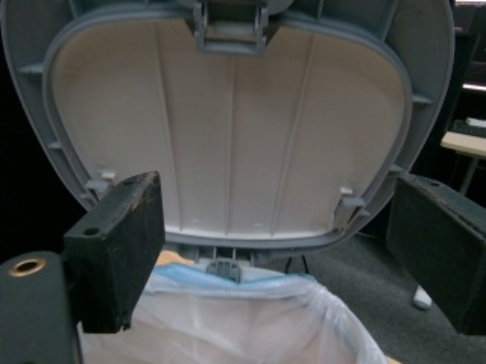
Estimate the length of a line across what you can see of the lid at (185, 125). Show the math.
Actual size ≈ 19.1 cm
Endpoints: (32, 125), (430, 125)
Size in the image = 430 − 32 = 398 px
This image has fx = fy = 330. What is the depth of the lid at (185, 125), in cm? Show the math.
Distance = focal length × actual size ÷ size in the image = 330 × 19.1 ÷ 398 = 15.8 cm
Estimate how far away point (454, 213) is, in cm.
7.6
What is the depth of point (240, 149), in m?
0.181
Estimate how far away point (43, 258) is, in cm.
6.4
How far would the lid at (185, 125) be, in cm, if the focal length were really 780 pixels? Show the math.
Distance = focal length × actual size ÷ size in the image = 780 × 19.1 ÷ 398 = 37.4 cm
